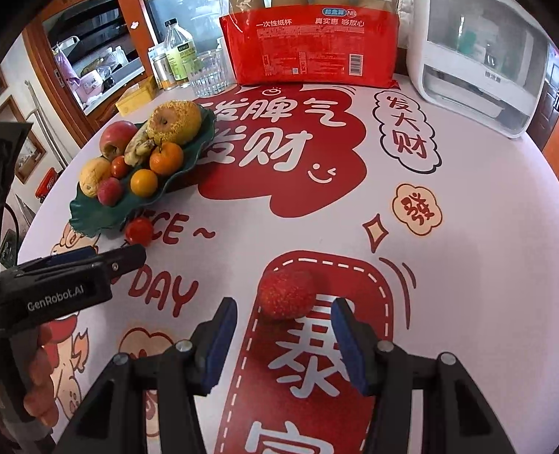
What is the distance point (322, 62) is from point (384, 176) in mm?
245

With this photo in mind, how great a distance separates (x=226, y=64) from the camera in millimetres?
342

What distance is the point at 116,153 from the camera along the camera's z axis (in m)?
0.255

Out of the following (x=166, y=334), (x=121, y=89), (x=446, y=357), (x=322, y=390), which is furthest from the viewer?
(x=121, y=89)

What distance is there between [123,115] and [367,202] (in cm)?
62.8

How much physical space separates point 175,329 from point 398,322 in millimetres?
157

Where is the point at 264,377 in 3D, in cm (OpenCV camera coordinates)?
(-1.0, 9.3, 11.6)

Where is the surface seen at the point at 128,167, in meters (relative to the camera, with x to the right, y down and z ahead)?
(-0.197, -0.081, 0.240)

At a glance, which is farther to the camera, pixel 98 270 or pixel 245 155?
pixel 245 155

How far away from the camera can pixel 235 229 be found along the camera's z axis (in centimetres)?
18.0

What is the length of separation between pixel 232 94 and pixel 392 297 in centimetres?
39.4

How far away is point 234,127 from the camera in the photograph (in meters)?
0.274

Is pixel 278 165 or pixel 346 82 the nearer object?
pixel 278 165

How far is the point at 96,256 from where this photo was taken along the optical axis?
10.0 cm

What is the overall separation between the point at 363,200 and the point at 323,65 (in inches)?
10.63

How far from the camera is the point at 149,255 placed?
0.587 feet

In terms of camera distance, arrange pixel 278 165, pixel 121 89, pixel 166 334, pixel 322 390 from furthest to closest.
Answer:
pixel 121 89
pixel 278 165
pixel 166 334
pixel 322 390

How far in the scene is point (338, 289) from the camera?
14.2 cm

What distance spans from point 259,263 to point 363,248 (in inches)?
3.03

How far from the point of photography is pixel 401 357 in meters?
0.064

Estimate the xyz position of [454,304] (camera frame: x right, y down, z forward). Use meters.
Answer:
(0.128, 0.054, 0.120)

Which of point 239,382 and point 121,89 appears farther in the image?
point 121,89

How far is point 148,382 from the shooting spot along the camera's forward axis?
6.0cm
